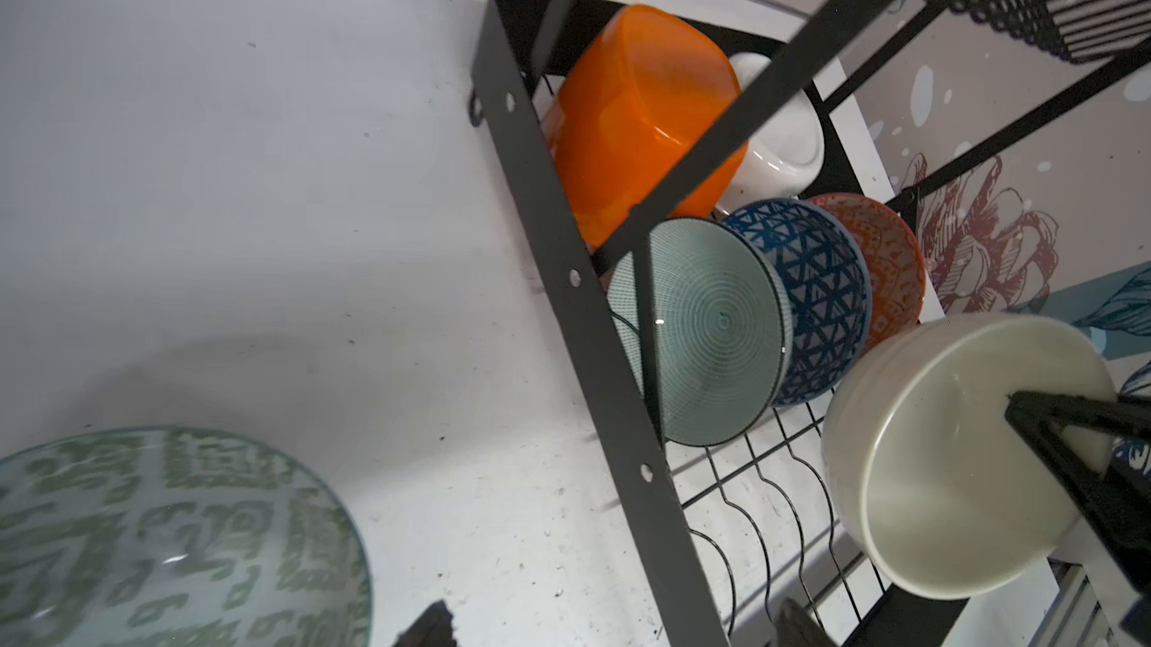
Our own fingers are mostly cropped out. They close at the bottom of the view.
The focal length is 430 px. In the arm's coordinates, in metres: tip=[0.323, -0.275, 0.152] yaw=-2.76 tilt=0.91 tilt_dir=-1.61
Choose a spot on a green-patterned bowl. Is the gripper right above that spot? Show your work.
Green-patterned bowl: at (151, 582)
Going straight down, the gripper lands at: (471, 576)
Gap right in the picture ≈ -0.113 m
Gap up in the picture ≈ 0.003 m
Picture right, in the arm's axes = (cos(yaw), sin(yaw)) = (cos(-2.76), sin(-2.76)) = (-0.928, -0.372)
Picture up, in the arm's axes = (-sin(yaw), cos(yaw)) = (0.372, -0.928)
Move = gap right · picture right + gap up · picture up = -0.113 · (-0.928, -0.372) + 0.003 · (0.372, -0.928) = (0.106, 0.039) m
Goal = tip + move = (0.323, -0.275) + (0.106, 0.039) = (0.429, -0.236) m
Length of the move = √(0.106² + 0.039²) = 0.113 m
Lined up (within 0.02 m)? 0.113 ≥ 0.02, so no
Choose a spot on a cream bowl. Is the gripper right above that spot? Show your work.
Cream bowl: at (955, 457)
Going straight down, the gripper lands at: (471, 576)
Gap right in the picture ≈ 0.206 m
Gap up in the picture ≈ 0.050 m
Picture right, in the arm's axes = (cos(yaw), sin(yaw)) = (cos(-2.76), sin(-2.76)) = (-0.928, -0.372)
Picture up, in the arm's axes = (-sin(yaw), cos(yaw)) = (0.372, -0.928)
Move = gap right · picture right + gap up · picture up = 0.206 · (-0.928, -0.372) + 0.050 · (0.372, -0.928) = (-0.173, -0.123) m
Goal = tip + move = (0.323, -0.275) + (-0.173, -0.123) = (0.150, -0.398) m
Length of the move = √((-0.173)² + (-0.123)²) = 0.212 m
Lined up (within 0.02 m)? 0.212 ≥ 0.02, so no
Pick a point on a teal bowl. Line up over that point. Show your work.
Teal bowl: at (703, 333)
Going straight down, the gripper lands at: (471, 576)
Gap right in the picture ≈ 0.090 m
Gap up in the picture ≈ 0.108 m
Picture right, in the arm's axes = (cos(yaw), sin(yaw)) = (cos(-2.76), sin(-2.76)) = (-0.928, -0.372)
Picture up, in the arm's axes = (-sin(yaw), cos(yaw)) = (0.372, -0.928)
Move = gap right · picture right + gap up · picture up = 0.090 · (-0.928, -0.372) + 0.108 · (0.372, -0.928) = (-0.043, -0.134) m
Goal = tip + move = (0.323, -0.275) + (-0.043, -0.134) = (0.280, -0.409) m
Length of the move = √((-0.043)² + (-0.134)²) = 0.141 m
Lined up already (within 0.02 m)? 0.141 ≥ 0.02, so no
